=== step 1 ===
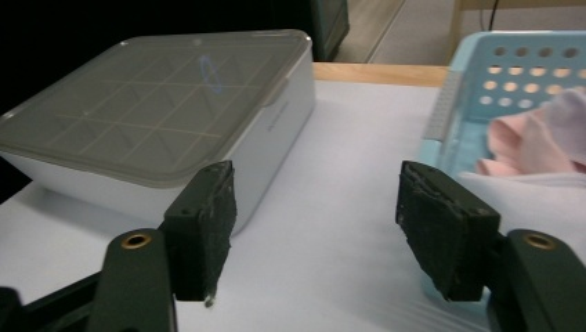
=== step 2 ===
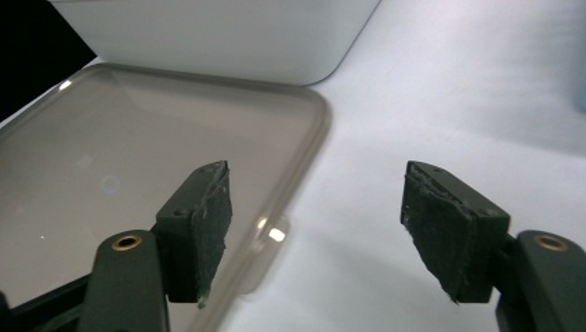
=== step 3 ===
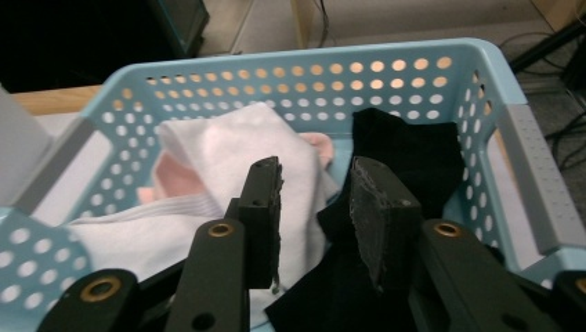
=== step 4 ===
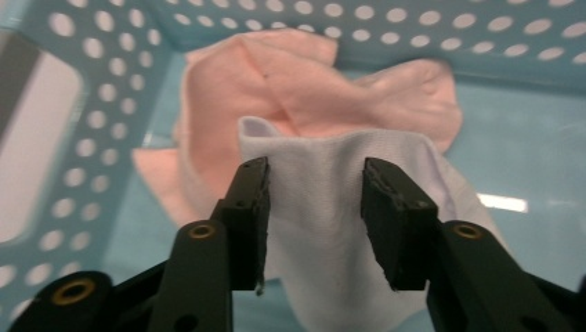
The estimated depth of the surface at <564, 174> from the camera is 0.148m.
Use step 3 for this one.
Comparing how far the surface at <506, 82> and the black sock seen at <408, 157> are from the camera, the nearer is the surface at <506, 82>.
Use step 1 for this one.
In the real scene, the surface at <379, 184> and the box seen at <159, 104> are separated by 0.251m, point to point.
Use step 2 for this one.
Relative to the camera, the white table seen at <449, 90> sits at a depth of 0.190m.
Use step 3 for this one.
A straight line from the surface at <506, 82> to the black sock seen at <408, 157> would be 0.074m long.
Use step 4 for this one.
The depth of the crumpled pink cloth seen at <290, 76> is 0.141m.
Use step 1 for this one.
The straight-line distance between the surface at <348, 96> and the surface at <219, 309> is 0.274m.
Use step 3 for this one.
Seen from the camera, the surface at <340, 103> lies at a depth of 0.249m.
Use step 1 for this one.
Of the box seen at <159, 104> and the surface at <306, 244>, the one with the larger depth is the box seen at <159, 104>.
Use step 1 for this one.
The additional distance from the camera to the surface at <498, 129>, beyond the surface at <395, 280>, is 0.056m.
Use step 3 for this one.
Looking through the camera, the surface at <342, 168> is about 0.252m away.
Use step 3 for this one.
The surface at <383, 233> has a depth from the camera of 0.074m.
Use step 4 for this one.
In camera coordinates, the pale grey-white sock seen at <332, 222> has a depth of 0.101m.
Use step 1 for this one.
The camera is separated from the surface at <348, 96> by 0.371m.
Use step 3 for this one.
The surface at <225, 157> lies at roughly 0.225m from the camera.
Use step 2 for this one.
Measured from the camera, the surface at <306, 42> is 0.196m away.
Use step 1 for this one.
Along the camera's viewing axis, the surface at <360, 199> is 0.257m out.
